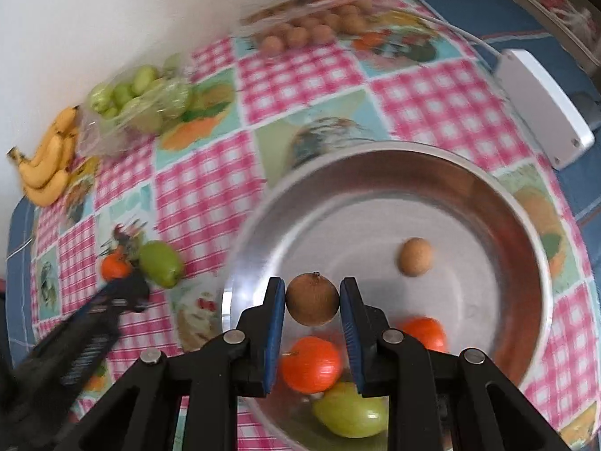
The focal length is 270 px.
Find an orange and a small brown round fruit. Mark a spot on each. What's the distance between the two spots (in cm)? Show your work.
Orange: pixel (311, 366), depth ≈ 15.4 cm
Small brown round fruit: pixel (311, 294), depth ≈ 12.0 cm
Difference across the image ≈ 6.0 cm
Depth difference = 15.4 - 12.0 = 3.4 cm
Total distance = sqrt(difference across the image^2 + depth difference^2) = sqrt(6.0^2 + 3.4^2) = 6.9 cm
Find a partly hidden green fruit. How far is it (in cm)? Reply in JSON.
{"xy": [160, 262], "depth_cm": 20.7}
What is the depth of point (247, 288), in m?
0.20
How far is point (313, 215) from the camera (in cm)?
21.0
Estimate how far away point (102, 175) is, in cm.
30.9
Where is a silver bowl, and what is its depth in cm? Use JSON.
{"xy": [341, 216], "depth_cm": 21.0}
